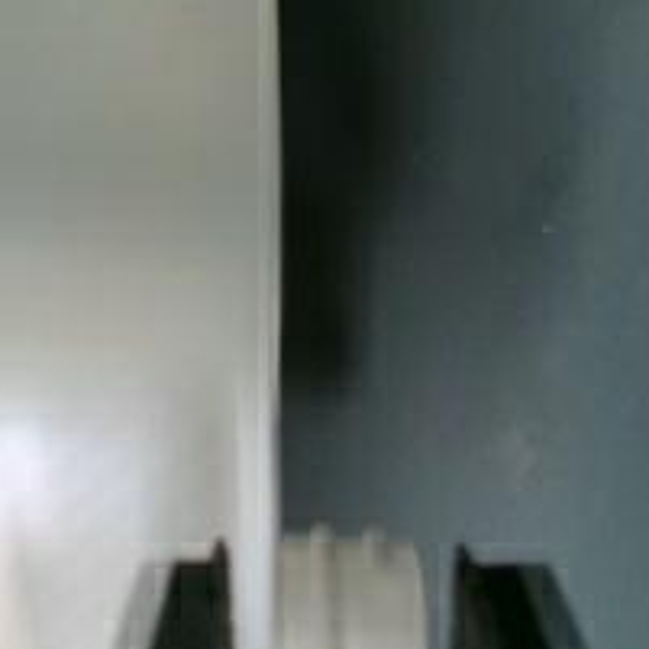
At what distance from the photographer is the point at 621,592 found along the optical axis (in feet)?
0.42

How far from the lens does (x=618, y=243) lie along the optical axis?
0.348 feet

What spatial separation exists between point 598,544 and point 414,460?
0.05 metres

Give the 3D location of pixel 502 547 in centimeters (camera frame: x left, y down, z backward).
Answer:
(-4.3, 3.1, -12.6)

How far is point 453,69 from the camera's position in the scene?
0.10 m

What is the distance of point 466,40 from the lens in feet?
0.31

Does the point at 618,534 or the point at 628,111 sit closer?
the point at 628,111

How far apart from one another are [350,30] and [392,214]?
0.87 inches

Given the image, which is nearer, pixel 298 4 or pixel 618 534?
pixel 298 4

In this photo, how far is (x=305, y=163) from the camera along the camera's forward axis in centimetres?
10.1

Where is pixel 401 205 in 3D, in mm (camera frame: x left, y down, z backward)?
(-16, -14, -104)

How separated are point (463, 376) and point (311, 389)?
0.111ft

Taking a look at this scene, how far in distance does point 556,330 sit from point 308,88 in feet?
0.20

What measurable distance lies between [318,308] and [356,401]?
16 mm

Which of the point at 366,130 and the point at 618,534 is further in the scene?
the point at 618,534

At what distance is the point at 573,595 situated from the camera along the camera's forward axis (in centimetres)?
13.0

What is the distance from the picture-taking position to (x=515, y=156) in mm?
101

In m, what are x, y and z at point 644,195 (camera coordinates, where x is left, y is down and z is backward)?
(-0.064, -0.014, -0.103)

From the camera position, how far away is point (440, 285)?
108mm

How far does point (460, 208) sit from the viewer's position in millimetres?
104
